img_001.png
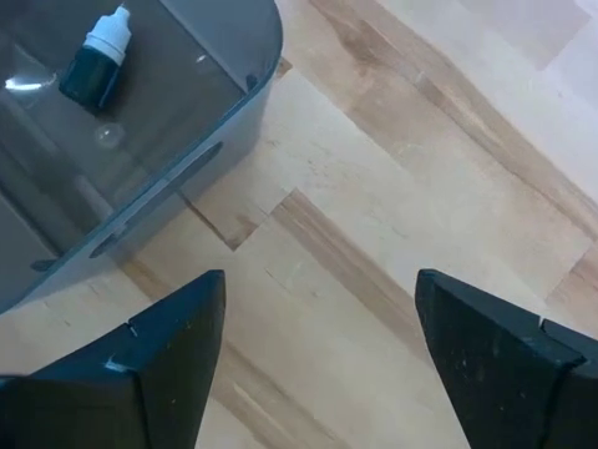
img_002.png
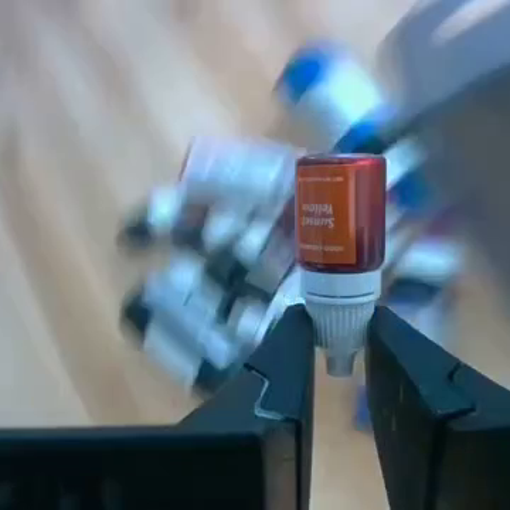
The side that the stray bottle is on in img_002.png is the right.
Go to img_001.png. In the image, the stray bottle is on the left.
